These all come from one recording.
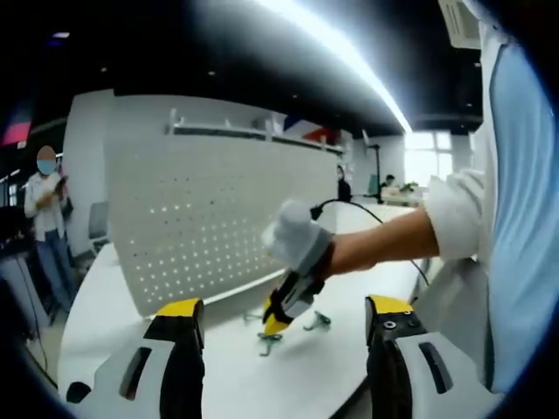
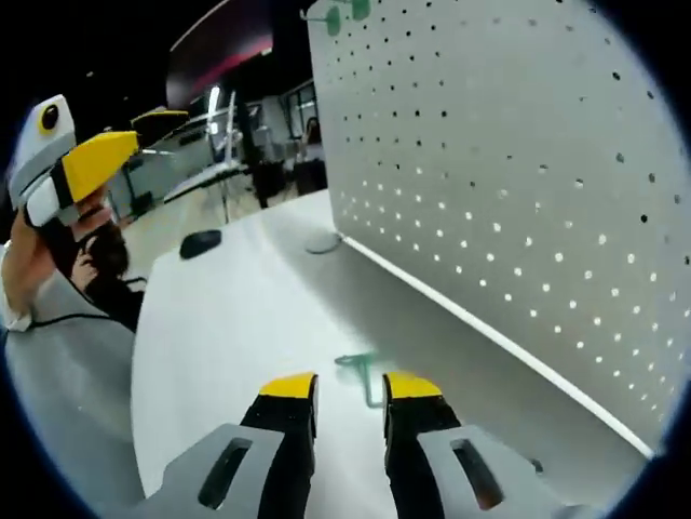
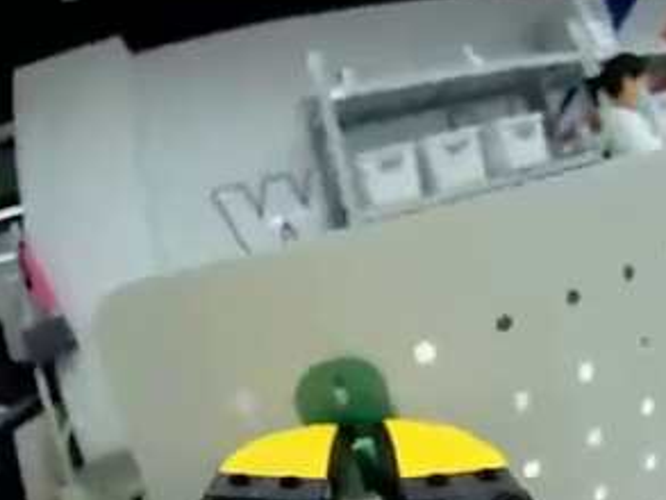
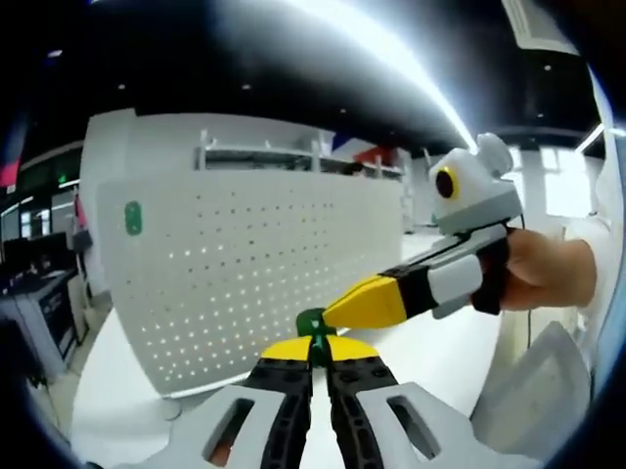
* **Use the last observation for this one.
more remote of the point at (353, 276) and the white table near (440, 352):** The point at (353, 276)
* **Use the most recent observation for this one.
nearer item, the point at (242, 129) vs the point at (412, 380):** The point at (412, 380)
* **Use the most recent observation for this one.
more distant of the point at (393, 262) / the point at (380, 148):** The point at (380, 148)
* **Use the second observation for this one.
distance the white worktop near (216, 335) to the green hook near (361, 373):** 160mm
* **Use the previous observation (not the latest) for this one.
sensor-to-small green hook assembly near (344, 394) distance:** 125mm
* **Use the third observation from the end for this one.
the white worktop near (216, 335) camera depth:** 212mm
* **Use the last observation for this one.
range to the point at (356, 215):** 470mm
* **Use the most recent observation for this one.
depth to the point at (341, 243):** 447mm
